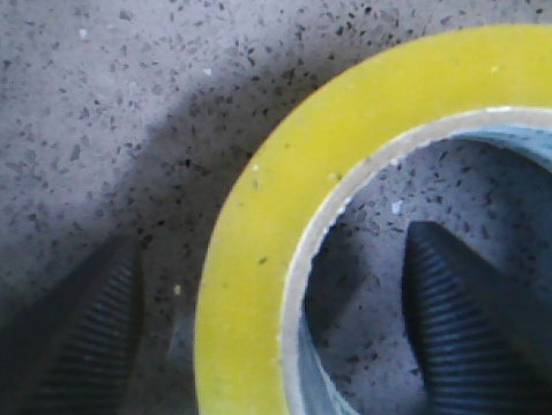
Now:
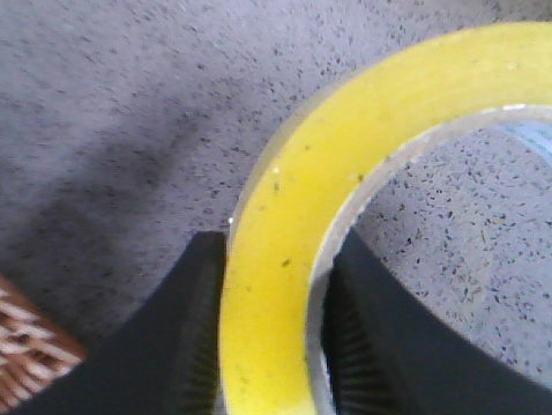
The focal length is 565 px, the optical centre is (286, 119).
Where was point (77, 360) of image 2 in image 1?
out of view
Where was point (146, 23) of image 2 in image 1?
out of view
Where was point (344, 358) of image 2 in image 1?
on the gripper
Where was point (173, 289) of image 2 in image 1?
on the gripper
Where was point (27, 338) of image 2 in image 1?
out of view
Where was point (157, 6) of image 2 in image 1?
out of view
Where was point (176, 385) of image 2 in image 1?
on the gripper
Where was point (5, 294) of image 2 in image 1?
out of view
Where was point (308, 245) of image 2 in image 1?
moved
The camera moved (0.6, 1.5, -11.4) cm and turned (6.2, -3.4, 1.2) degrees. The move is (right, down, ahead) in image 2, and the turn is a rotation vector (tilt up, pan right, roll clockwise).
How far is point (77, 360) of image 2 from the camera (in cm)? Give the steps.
Same point in image 1: out of view, so can't triangulate
Estimated depth ≈ 19.4 cm
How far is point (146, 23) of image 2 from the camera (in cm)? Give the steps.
Same point in image 1: out of view, so can't triangulate
Estimated depth ≈ 28.7 cm
